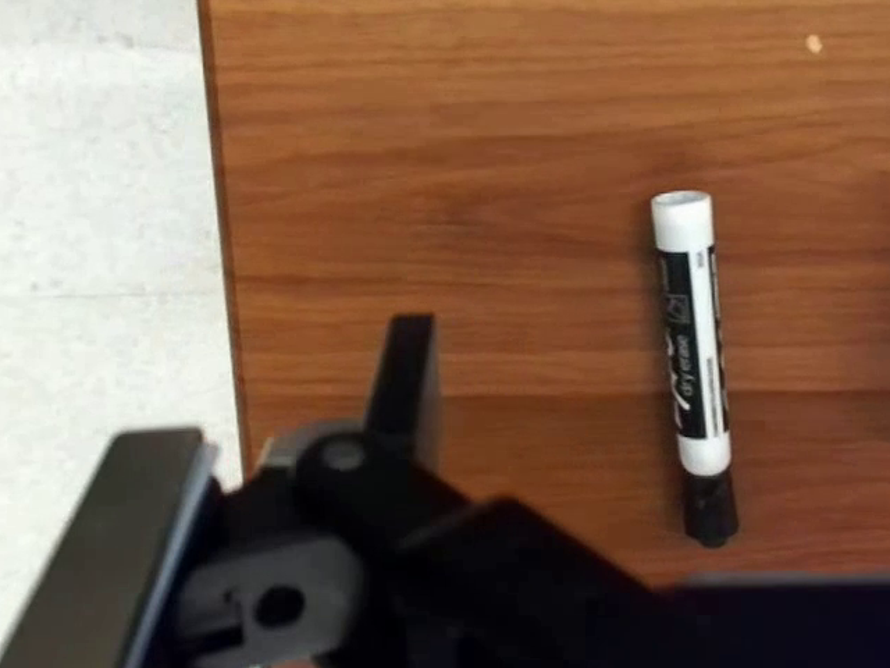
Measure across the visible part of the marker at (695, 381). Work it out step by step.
Real size ~ 11.9 cm
Edge pixels: (680, 191), (709, 546)
Size in pixels = sqrt((709 - 680)**2 + (546 - 191)**2) = 356 px
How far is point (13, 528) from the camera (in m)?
1.159
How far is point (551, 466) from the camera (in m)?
0.345
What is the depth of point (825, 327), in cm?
33.5
